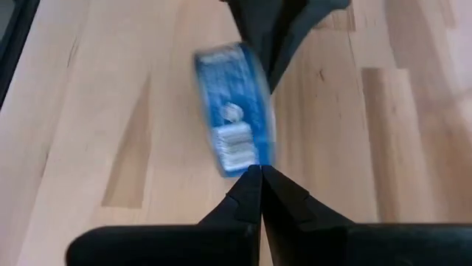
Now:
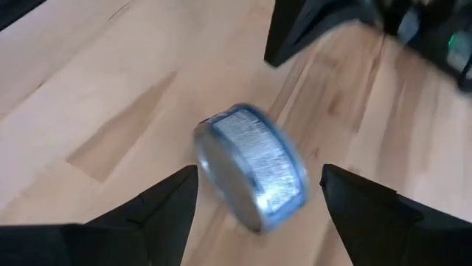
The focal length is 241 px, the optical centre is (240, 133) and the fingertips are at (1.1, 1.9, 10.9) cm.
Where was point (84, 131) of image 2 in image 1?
[102, 174]
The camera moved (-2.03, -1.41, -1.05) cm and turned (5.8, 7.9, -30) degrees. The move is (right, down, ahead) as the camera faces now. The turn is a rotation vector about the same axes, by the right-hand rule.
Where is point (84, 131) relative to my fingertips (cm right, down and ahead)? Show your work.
Match in image 1: (102, 174)
Lens distortion: small
With the camera's turn undone = (102, 174) rotated by (-5.8, -7.9, 30) degrees = (45, 111)
Disparity in x = 45 - 84 = -39 px
Pixels from centre = 45 - 240 = -195 px
Depth = (focal length * move right - pixels from centre * move ahead) / disparity = (241 * (-2.03) - (-195) * (-1.05)) / (-39) = (-489.23 - 204.75) / (-39) = -693.98 / (-39) = 17.8 cm
Right of the camera: about -11.7 cm
Down from the camera: about -0.2 cm
From the fingertips = (right, down, depth) - fingertips = (-11.7, -0.2, 17.8) - (1.1, 1.9, 10.9) = (-12.8, -2.1, 6.9) cm
Between the fingers? no
